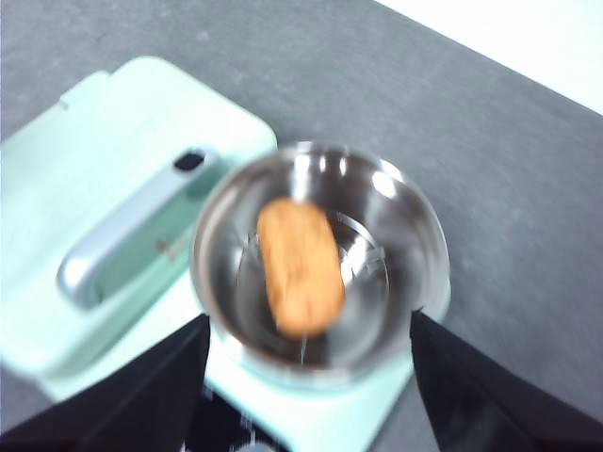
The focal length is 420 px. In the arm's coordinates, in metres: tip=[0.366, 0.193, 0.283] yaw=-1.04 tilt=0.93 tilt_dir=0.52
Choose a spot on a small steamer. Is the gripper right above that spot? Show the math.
Small steamer: pixel (400, 273)
Going straight down, the gripper lands at: (300, 422)
Error right in the image ≈ 0.068 m
Error up in the image ≈ 0.091 m
Image right, in the arm's axes = (cos(yaw), sin(yaw)) = (cos(-1.04), sin(-1.04)) = (0.506, -0.862)
Image up, in the arm's axes = (-sin(yaw), cos(yaw)) = (0.862, 0.506)
Move = error right * image right + error up * image up = 0.068 * (0.506, -0.862) + 0.091 * (0.862, 0.506) = (0.113, -0.013) m
Target = tip + move = (0.366, 0.193) + (0.113, -0.013) = (0.479, 0.180) m
Distance to move = sqrt(0.113^2 + (-0.013)^2) = 0.114 m
Lined up (within 0.02 m)? 0.114 >= 0.02, so no
